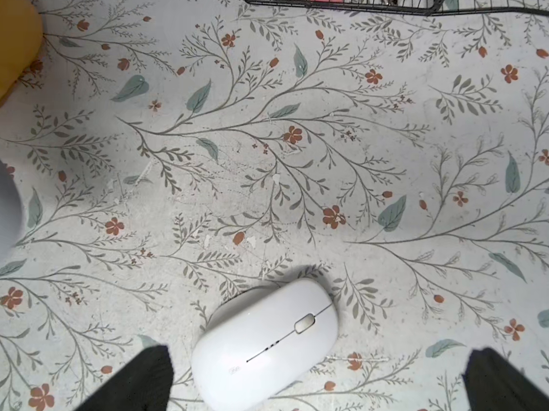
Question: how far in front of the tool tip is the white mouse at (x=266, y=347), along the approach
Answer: Around 3.7 inches.

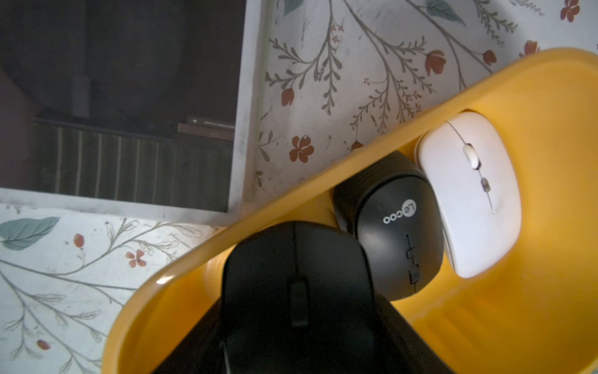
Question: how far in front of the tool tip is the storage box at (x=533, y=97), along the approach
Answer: Around 1.9 inches.

